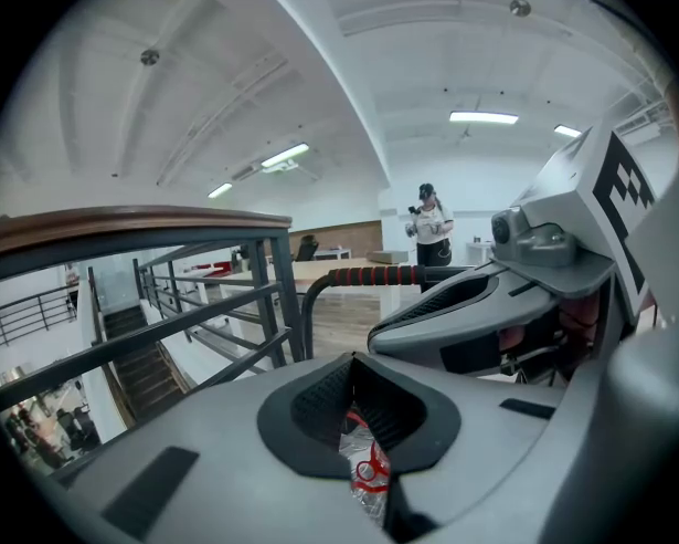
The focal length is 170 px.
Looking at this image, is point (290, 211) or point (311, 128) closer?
point (311, 128)

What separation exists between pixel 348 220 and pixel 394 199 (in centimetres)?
130.2

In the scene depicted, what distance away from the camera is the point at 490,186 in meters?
2.75

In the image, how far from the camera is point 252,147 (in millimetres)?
3179

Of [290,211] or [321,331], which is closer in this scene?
[321,331]

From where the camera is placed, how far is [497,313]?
0.07 meters

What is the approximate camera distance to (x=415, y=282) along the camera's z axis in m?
0.30

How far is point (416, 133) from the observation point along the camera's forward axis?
284.0 centimetres

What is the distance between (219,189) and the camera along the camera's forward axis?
4015 mm

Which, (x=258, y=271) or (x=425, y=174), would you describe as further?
(x=425, y=174)

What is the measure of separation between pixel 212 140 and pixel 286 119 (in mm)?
1720

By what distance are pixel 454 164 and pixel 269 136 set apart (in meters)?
4.19

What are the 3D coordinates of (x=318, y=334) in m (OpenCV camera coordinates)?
(-0.227, 0.668, 1.733)

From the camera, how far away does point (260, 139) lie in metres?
2.96

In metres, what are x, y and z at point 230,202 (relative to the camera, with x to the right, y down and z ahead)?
(-4.016, -2.506, 5.315)

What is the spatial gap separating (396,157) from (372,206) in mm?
1363

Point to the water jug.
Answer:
(367, 470)

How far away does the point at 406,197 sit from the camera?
3637 mm
